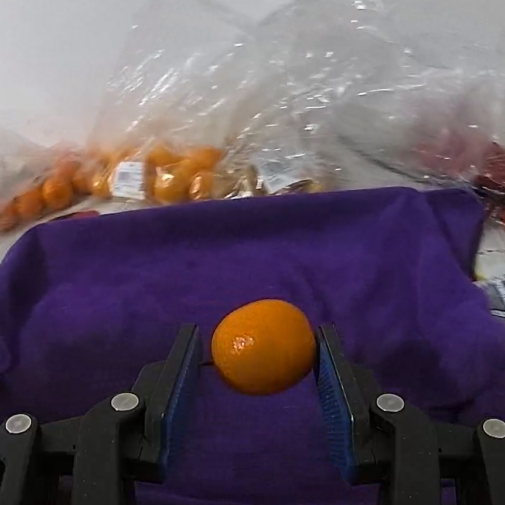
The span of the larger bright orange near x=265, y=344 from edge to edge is 3 centimeters.
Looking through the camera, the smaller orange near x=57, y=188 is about 38 centimeters away.
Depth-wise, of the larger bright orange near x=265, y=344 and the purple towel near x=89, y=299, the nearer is the larger bright orange.
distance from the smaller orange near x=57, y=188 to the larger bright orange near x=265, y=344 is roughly 38 centimeters
